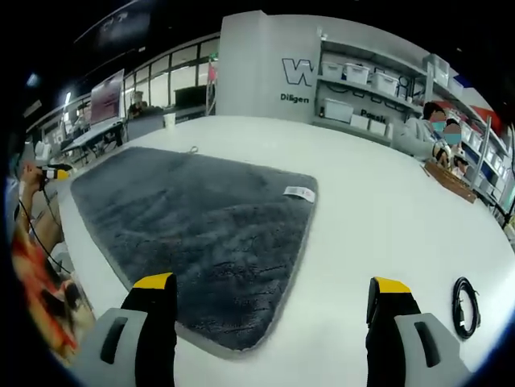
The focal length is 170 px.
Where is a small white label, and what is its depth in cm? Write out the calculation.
Position in the image: (298, 192)
Endpoints: (285, 188), (315, 197)
Size in the image = √((315 - 285)² + (197 - 188)²) = 31 px
Physical size ≈ 5.5 cm
Distance from the camera = focal length × physical size / size in the image = 170 × 5.5 / 31 = 30.2 cm
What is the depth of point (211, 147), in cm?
49.0
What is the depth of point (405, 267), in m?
0.161
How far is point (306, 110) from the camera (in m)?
2.376
